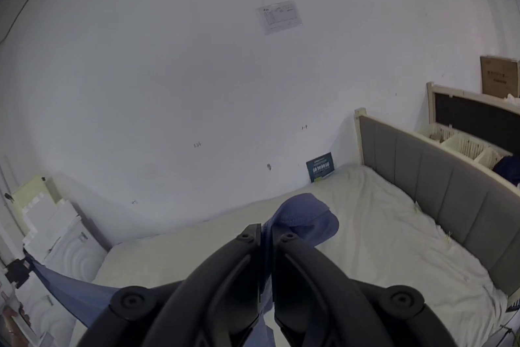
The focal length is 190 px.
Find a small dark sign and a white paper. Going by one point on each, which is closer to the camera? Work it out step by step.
Small dark sign: pixel (319, 167), depth ≈ 116.5 cm
White paper: pixel (277, 16), depth ≈ 84.6 cm
Comparison: 84.6 < 116.5
Closer: white paper
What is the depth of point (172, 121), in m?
0.96
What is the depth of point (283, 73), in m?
0.95
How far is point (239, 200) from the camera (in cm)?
116.3
